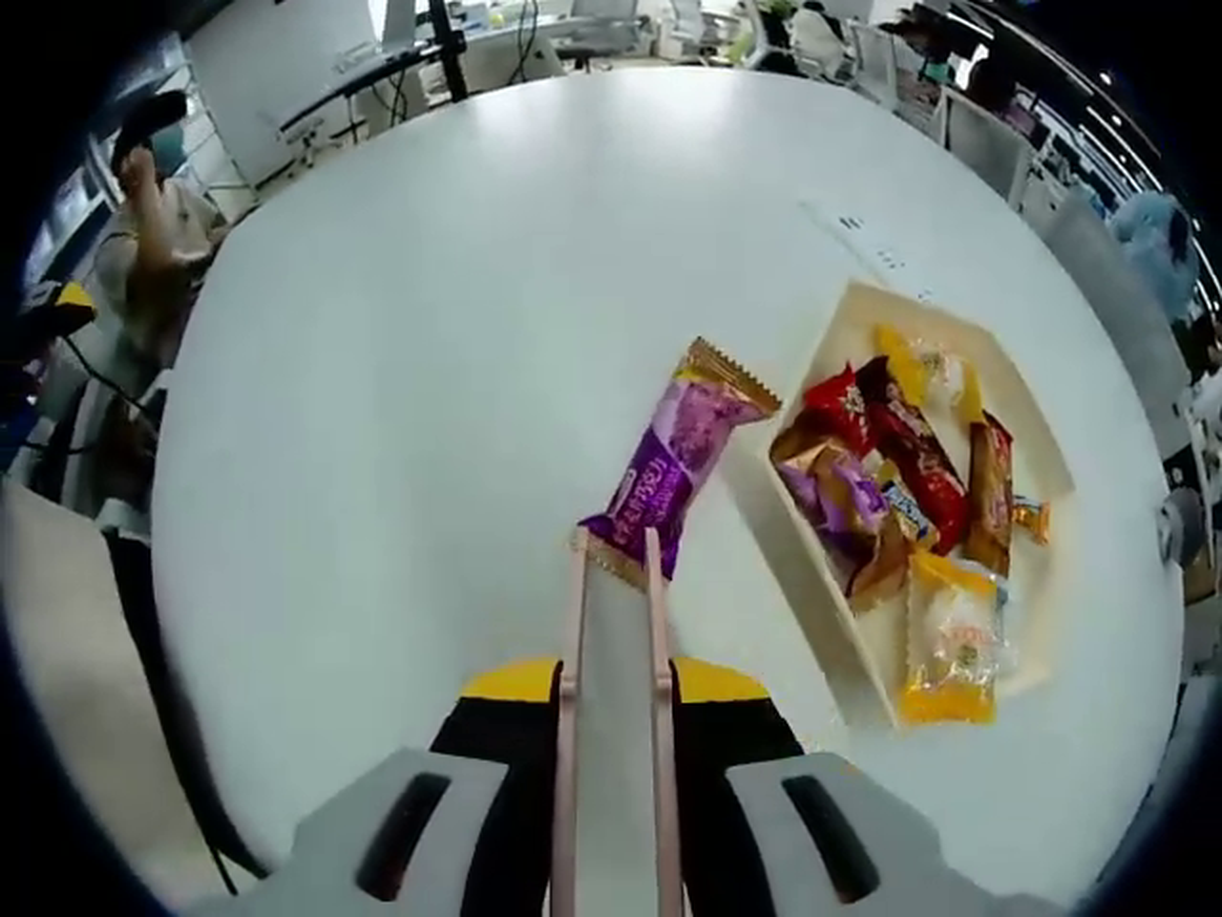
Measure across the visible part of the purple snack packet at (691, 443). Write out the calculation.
Real span ≈ 8.2 cm
Endpoints: (611, 570), (740, 367)
Apparent span = sqrt((740 - 611)^2 + (570 - 367)^2) = 241 px
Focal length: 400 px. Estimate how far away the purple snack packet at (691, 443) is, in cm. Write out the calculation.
Distance from the camera = focal length * real span / apparent span = 400 * 8.2 / 241 = 13.6 cm
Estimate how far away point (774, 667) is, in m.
0.13
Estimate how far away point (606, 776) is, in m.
0.12
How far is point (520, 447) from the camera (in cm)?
16.2
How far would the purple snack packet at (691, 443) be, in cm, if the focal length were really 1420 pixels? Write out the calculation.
Distance from the camera = focal length * real span / apparent span = 1420 * 8.2 / 241 = 48.3 cm
